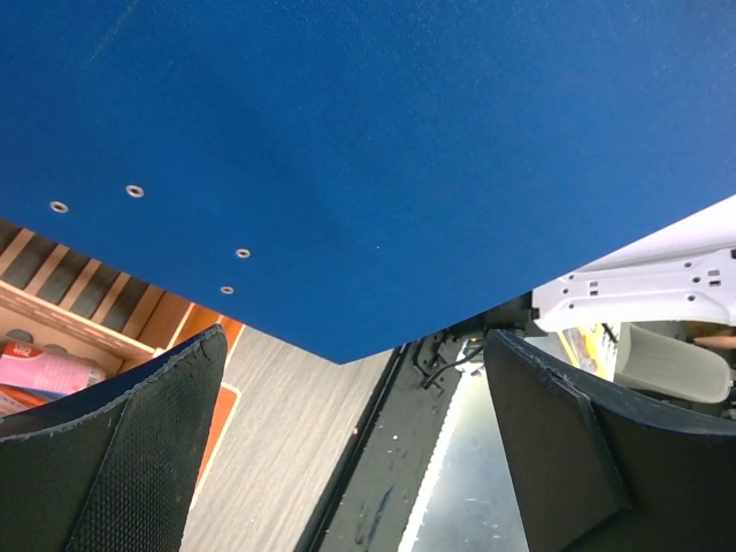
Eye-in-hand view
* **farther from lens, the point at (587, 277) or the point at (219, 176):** point at (587, 277)
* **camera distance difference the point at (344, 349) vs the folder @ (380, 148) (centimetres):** 11.0
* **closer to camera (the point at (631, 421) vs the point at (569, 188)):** point at (631, 421)
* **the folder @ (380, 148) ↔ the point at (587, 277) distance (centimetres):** 40.1
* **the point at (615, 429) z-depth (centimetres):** 7.5
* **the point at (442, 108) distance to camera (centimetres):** 16.1
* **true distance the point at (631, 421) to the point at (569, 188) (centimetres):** 14.4
